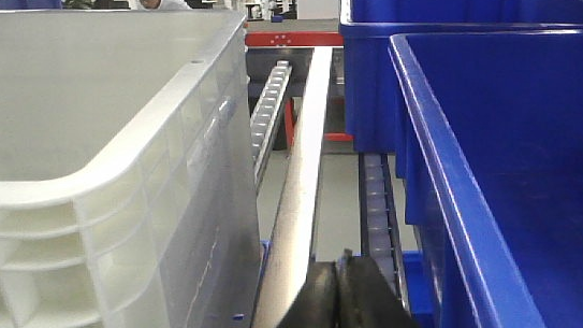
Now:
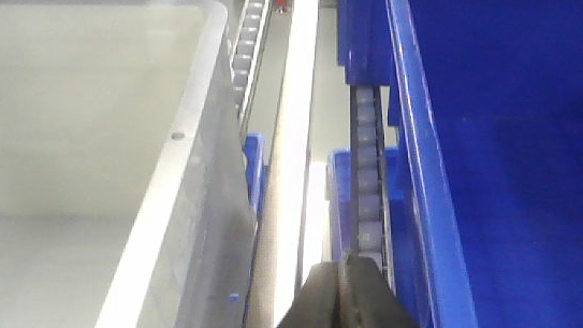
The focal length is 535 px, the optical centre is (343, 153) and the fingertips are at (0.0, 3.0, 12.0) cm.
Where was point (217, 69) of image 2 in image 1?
[234, 40]
